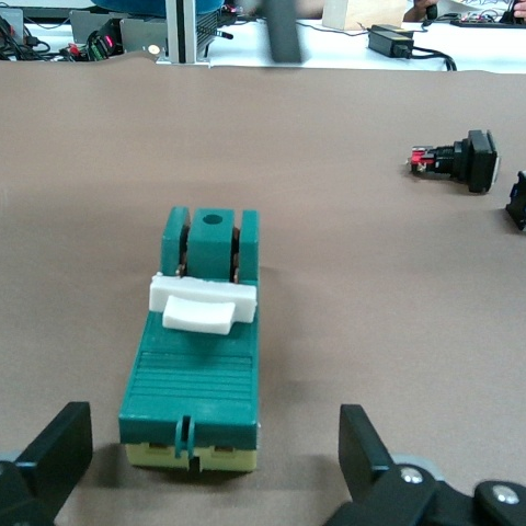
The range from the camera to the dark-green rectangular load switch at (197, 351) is 15.2 cm.
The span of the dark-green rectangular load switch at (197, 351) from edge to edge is 4.3 cm.
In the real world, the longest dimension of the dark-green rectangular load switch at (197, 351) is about 10.9 cm.
